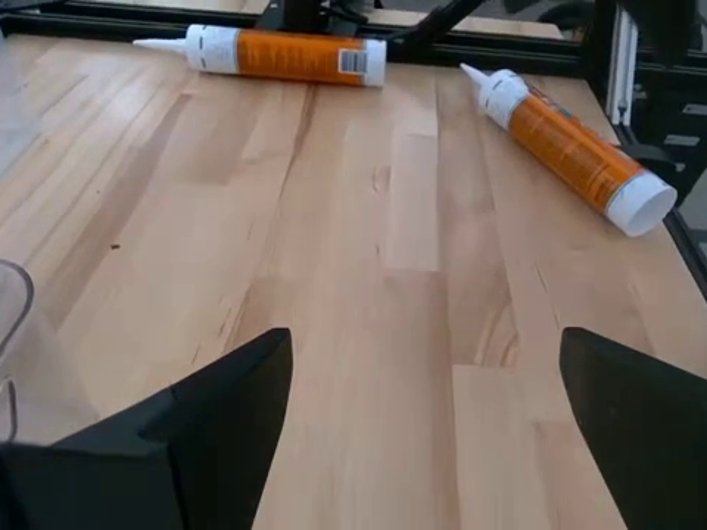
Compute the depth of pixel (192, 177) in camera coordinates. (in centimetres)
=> Maybe 42.9 cm.
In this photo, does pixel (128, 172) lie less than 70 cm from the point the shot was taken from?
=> Yes.
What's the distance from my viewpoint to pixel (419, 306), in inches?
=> The depth is 13.1 in.
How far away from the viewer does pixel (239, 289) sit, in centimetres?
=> That's 34.2 cm.
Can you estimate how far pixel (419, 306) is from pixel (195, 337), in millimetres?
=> Best guess: 150 mm.
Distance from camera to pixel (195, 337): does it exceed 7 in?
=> Yes.
